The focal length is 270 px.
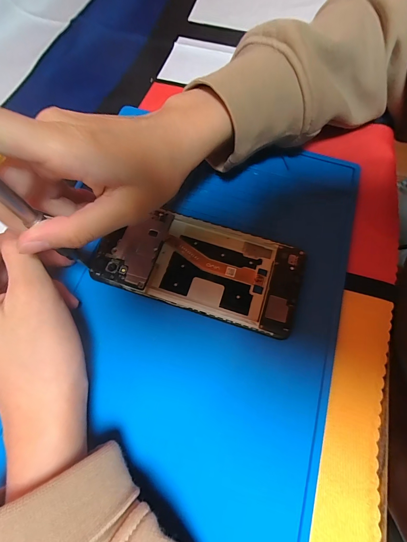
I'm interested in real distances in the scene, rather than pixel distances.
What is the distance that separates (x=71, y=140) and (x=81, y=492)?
148 mm

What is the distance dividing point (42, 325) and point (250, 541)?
0.163m

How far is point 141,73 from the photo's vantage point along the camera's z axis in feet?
0.969

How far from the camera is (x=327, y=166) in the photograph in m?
0.248

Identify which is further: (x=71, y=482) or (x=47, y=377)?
(x=47, y=377)

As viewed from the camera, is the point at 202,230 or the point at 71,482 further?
the point at 202,230

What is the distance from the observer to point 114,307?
0.647ft

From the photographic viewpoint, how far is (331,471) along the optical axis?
0.543ft

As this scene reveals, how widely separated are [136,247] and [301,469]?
0.179 meters

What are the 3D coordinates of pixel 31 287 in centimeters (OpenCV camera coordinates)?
(-8.9, 0.8, 14.1)

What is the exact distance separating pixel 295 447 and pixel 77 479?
4.82 inches

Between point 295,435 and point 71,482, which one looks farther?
point 295,435

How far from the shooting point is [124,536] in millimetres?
110

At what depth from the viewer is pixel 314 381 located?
181 millimetres

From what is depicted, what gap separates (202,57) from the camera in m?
0.304

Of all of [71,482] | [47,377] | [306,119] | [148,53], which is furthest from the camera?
[148,53]

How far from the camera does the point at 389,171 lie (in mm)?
250

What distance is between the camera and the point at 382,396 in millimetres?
180

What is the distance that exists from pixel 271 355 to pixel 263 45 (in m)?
0.224

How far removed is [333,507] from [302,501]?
0.76 inches

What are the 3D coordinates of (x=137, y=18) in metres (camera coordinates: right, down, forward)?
(-0.075, -0.289, 0.314)

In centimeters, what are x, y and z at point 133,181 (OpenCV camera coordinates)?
(-3.7, -4.7, 14.6)

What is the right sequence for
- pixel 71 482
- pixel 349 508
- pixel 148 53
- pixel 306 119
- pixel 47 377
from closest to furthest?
pixel 71 482 < pixel 47 377 < pixel 349 508 < pixel 306 119 < pixel 148 53
